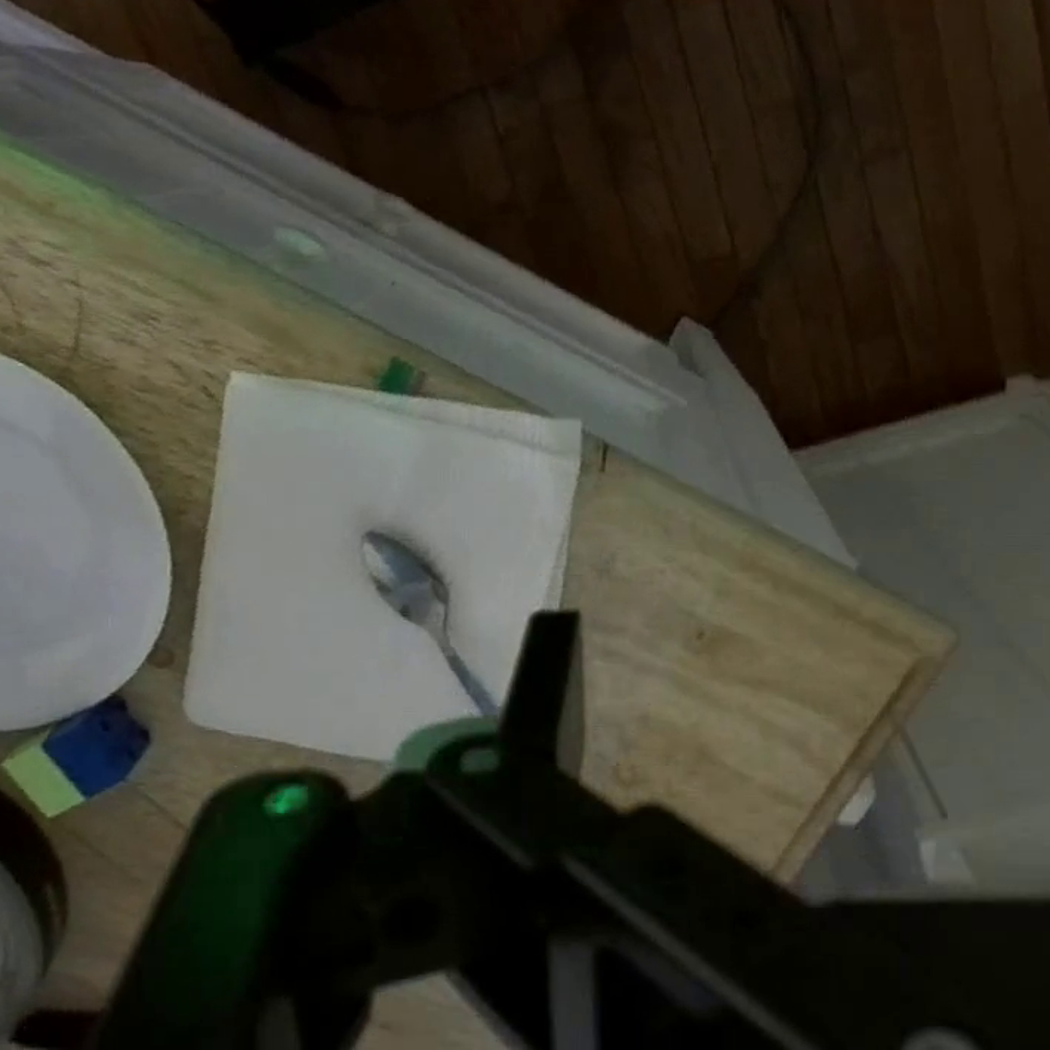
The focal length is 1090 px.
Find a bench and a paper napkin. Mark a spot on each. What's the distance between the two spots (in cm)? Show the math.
Bench: pixel (723, 621), depth ≈ 49.8 cm
Paper napkin: pixel (307, 560), depth ≈ 46.9 cm
Offset across the image ≈ 18.3 cm
Depth offset = 49.8 - 46.9 = 2.9 cm
Straight-line distance = √(offset across the image² + depth offset²) = √(18.3² + 2.9²) = 18.5 cm
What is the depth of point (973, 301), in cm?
143.9
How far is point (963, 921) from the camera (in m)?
0.094
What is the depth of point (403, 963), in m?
0.115
